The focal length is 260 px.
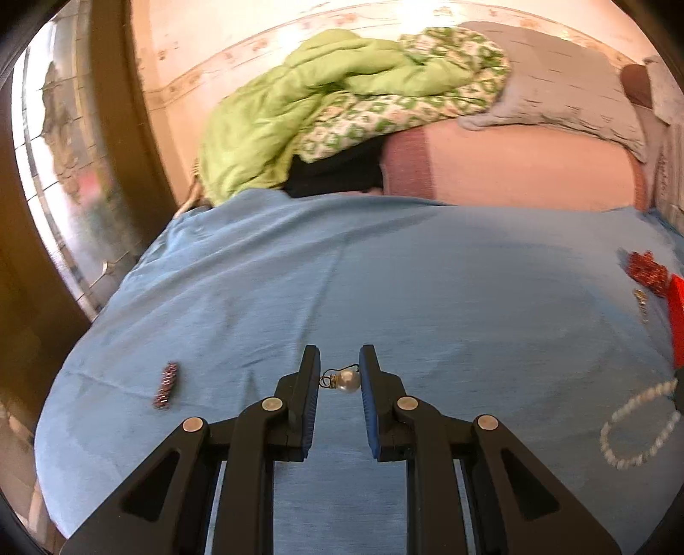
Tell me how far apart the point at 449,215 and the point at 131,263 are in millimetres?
1032

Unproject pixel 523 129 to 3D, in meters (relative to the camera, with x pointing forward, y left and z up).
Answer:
(0.402, -0.412, 0.351)

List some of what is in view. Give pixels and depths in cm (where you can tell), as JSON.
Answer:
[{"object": "small clip", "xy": [167, 384], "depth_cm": 21.0}, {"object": "bed", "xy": [385, 273], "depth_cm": 32.2}, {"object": "bead string", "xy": [637, 427]}]

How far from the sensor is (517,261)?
0.970 feet

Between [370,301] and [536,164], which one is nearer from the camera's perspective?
[370,301]

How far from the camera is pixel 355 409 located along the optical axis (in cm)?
18.6

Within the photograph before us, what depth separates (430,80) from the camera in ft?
1.303

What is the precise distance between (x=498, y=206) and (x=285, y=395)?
57.0 cm

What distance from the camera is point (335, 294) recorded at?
0.991 ft

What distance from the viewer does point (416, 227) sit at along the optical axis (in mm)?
412

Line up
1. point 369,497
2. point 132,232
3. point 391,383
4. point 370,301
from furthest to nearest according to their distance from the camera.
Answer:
point 132,232
point 370,301
point 369,497
point 391,383

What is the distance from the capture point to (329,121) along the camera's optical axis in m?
0.523

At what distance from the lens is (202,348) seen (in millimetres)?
255

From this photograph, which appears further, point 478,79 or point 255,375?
point 478,79

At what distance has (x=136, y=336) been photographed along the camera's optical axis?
0.276 m

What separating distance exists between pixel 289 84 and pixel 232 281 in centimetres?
47.3

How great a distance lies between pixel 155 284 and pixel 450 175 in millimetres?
595

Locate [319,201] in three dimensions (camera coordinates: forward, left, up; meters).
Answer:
(0.479, 0.040, 0.159)
